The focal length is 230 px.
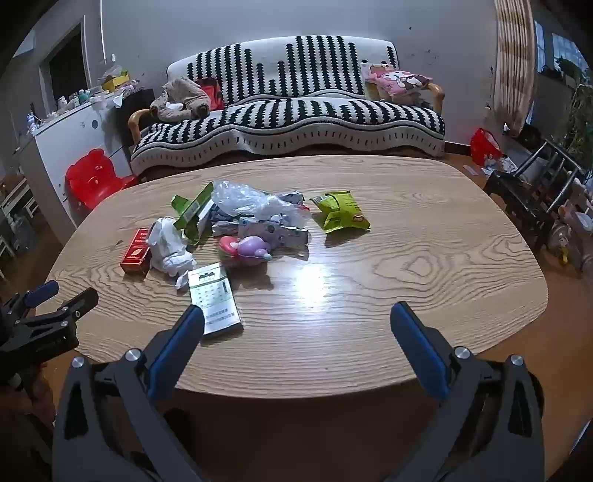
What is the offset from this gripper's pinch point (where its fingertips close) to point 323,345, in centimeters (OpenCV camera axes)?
(2.8, 7.4, 10.0)

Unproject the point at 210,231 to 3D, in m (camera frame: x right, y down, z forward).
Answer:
(-0.153, -0.021, 0.381)

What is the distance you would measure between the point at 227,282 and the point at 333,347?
0.15 meters

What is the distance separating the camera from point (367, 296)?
10.55 inches

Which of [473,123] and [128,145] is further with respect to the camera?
[473,123]

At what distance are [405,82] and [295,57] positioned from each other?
27.33 inches

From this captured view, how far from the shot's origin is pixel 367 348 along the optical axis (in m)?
0.22

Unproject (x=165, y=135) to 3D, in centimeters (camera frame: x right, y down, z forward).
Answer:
(-65.4, -53.5, 90.2)

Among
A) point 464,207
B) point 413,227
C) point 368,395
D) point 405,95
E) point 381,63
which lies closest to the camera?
point 368,395

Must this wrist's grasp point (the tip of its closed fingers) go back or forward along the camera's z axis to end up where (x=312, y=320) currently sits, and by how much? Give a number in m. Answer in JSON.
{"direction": "forward", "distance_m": 0.123}

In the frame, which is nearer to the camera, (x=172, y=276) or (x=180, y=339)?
(x=180, y=339)

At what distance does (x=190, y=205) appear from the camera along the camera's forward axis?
33.8 centimetres

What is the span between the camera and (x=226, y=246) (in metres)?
0.28

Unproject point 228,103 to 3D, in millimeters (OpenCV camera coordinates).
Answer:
(-434, -883, 1201)

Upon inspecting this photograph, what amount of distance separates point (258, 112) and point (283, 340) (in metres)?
1.01

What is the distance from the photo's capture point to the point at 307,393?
19.2 centimetres

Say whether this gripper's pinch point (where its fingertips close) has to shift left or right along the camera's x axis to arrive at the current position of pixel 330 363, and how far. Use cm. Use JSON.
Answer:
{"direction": "right", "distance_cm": 3.4}

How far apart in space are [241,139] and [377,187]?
2.301ft

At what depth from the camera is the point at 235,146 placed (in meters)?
0.92

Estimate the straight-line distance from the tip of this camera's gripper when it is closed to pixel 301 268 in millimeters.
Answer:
179

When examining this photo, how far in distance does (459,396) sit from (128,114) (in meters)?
1.91

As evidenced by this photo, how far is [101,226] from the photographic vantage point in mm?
445

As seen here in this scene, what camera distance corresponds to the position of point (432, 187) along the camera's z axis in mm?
440

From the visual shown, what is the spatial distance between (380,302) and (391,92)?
3.812ft

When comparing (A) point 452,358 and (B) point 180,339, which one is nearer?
(A) point 452,358

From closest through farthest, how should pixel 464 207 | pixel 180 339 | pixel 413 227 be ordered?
pixel 180 339
pixel 413 227
pixel 464 207

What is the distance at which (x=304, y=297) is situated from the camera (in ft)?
0.91
